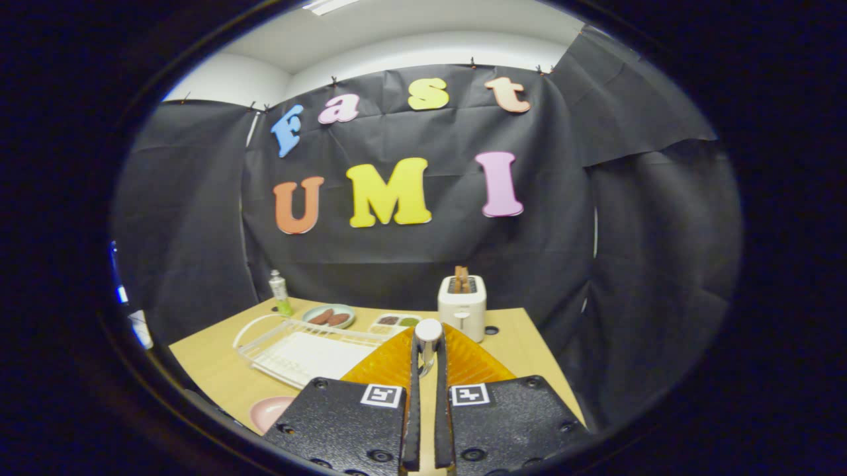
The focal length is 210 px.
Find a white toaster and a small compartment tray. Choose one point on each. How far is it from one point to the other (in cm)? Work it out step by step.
White toaster: pixel (462, 305), depth ≈ 50.5 cm
Small compartment tray: pixel (394, 322), depth ≈ 65.8 cm
Difference in the image plane ≈ 23.3 cm
Depth difference = 65.8 - 50.5 = 15.3 cm
Total distance = sqrt(difference in the image plane^2 + depth difference^2) = sqrt(23.3^2 + 15.3^2) = 27.9 cm
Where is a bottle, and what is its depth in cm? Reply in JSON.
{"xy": [280, 293], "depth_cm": 61.6}
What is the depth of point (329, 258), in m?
0.86
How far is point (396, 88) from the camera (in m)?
0.71
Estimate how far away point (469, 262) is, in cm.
82.5
